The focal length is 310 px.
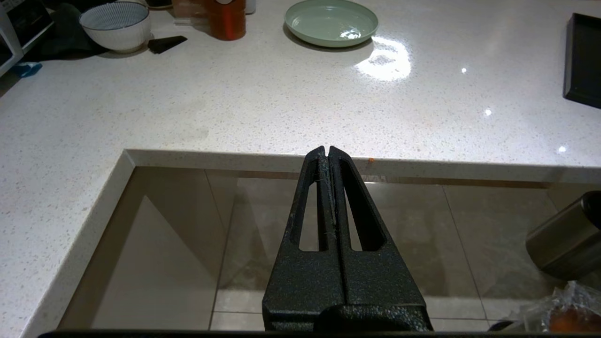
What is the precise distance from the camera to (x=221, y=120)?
1.511 ft

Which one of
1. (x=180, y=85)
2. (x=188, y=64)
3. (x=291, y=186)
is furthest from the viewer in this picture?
(x=291, y=186)

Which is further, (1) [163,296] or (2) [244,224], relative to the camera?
(2) [244,224]

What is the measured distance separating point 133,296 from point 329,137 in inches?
15.88

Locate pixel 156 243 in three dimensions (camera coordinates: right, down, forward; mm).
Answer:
(-267, 128, 561)

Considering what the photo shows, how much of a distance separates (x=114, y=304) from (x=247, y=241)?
0.83m

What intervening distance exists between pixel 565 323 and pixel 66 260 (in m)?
1.20

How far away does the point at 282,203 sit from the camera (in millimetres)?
1390

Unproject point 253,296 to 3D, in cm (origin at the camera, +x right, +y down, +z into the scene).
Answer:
(-17.7, 45.4, 112.6)

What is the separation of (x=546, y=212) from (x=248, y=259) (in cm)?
137.4

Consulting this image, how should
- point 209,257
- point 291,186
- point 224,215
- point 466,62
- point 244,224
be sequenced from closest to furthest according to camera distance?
point 466,62 < point 209,257 < point 224,215 < point 244,224 < point 291,186

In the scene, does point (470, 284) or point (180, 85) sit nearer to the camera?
point (180, 85)

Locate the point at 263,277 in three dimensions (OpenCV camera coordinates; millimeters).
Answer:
(-146, 396, 1171)

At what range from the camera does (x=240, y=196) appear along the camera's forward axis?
1412 millimetres

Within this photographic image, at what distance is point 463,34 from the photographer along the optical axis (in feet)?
2.21

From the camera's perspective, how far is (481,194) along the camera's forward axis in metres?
1.47

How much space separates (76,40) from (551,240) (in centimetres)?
158.0

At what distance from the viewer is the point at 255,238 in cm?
127.7

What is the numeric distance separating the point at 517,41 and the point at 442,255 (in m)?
0.87

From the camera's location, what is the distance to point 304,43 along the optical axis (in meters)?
0.62

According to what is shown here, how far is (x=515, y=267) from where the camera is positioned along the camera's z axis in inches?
48.61

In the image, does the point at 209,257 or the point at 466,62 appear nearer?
the point at 466,62

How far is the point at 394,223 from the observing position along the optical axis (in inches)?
53.04
